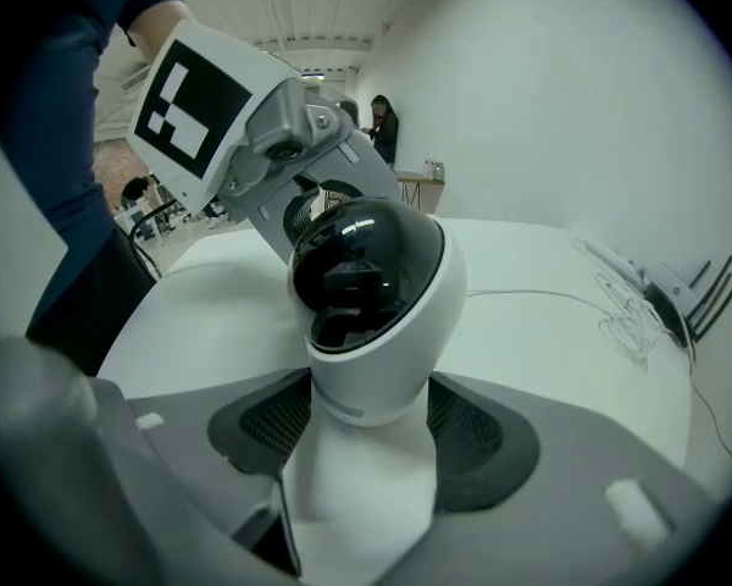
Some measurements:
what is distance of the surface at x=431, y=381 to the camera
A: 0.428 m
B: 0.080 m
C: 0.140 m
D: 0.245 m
B
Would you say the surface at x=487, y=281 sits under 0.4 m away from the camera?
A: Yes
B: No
A
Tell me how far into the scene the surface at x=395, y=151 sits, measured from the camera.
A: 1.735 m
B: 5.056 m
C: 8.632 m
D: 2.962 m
A
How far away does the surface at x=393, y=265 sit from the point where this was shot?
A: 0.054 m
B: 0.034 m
A
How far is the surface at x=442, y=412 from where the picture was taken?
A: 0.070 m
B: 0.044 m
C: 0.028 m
A
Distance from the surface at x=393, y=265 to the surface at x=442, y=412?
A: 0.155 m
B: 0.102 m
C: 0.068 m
C
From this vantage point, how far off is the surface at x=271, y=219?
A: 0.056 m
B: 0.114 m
B
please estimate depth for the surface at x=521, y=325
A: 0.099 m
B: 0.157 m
B
